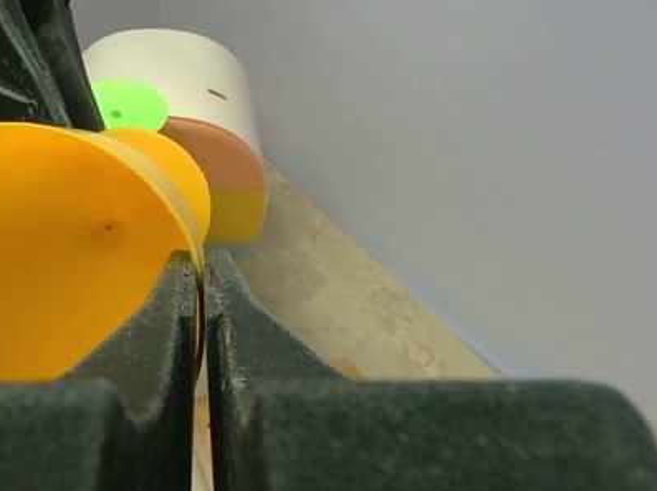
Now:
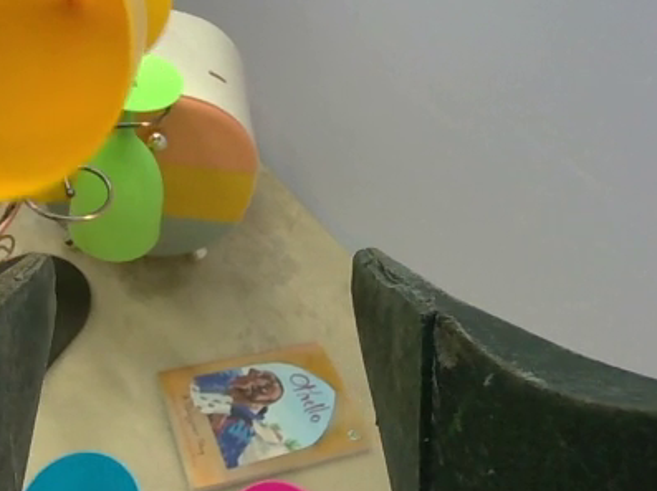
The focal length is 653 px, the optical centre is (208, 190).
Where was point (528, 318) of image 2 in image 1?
[571, 319]
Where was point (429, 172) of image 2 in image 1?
[451, 172]
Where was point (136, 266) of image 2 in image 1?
hidden
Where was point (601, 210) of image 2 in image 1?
[638, 200]
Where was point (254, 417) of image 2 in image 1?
hidden
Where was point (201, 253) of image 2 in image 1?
hidden
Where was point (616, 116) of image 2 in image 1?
[644, 97]
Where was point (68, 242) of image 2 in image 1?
hidden
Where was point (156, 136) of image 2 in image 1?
hidden
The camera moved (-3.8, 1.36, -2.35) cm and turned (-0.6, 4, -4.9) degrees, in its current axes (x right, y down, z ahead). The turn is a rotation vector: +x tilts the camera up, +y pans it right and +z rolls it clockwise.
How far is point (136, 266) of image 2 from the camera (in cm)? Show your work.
Same point in image 1: hidden, so can't triangulate
Estimated depth ~ 78.8 cm
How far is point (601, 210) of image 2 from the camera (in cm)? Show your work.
Same point in image 1: (638, 200)
Lens distortion: too large to triangulate
Estimated depth ~ 59.9 cm
